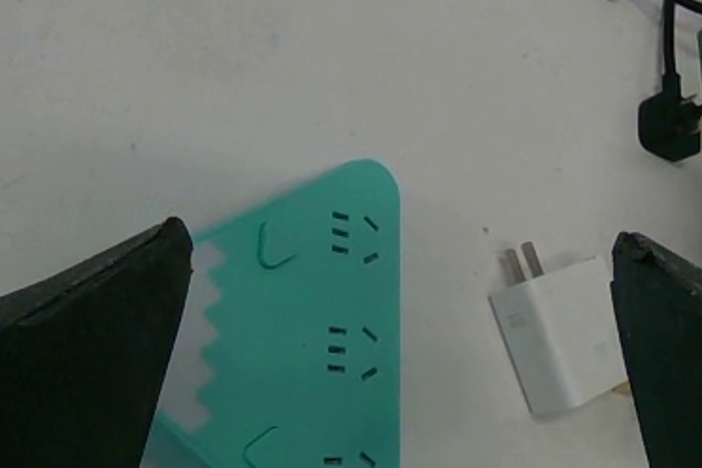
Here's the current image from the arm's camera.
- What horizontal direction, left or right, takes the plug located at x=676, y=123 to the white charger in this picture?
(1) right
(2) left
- 2
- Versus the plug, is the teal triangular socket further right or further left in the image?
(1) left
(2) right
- 1
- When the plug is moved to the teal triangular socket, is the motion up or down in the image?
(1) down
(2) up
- 1
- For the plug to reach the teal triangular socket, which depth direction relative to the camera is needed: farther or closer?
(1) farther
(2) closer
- 2
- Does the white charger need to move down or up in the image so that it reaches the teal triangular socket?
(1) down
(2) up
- 1
